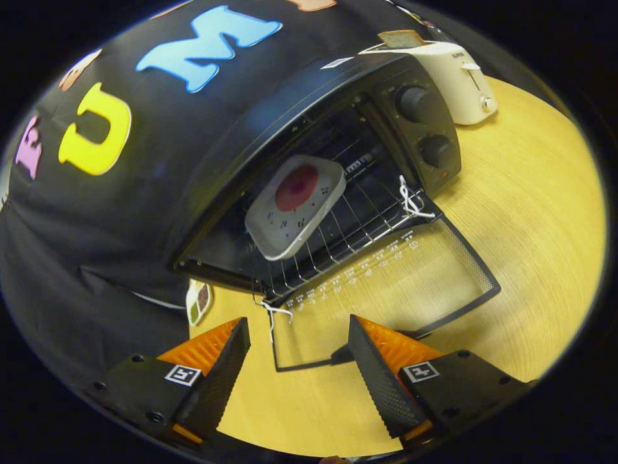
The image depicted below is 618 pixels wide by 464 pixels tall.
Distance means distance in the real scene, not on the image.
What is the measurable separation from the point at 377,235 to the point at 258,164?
147mm

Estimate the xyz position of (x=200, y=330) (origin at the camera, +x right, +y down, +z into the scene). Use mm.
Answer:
(-311, 325, 473)

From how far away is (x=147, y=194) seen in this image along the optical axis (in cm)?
48.4

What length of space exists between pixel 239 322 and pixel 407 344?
114 millimetres

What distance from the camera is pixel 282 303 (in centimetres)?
29.9

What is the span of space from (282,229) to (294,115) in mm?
167

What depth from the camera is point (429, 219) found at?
18.1 cm

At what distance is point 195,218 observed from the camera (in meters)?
0.164

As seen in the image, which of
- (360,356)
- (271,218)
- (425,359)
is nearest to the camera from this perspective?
(425,359)

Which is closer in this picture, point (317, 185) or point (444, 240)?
point (444, 240)

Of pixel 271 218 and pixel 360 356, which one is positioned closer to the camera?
pixel 360 356

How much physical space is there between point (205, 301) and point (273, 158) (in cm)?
51.0

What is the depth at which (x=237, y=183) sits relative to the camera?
14.9 centimetres

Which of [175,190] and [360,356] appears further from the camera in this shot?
[175,190]

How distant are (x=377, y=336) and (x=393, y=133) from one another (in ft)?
0.563

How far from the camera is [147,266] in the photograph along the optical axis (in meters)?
0.590

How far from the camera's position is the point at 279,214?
0.281 metres

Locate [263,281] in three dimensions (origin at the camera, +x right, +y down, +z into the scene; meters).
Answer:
(-0.066, 0.083, 0.293)

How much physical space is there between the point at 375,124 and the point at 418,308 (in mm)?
198

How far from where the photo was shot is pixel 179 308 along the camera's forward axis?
2.071 feet

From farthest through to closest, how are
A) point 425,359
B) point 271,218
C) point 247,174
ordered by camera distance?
point 271,218 → point 247,174 → point 425,359

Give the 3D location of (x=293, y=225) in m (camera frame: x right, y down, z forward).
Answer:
(-0.018, -0.009, 0.251)

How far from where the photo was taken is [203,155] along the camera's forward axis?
1.597 ft
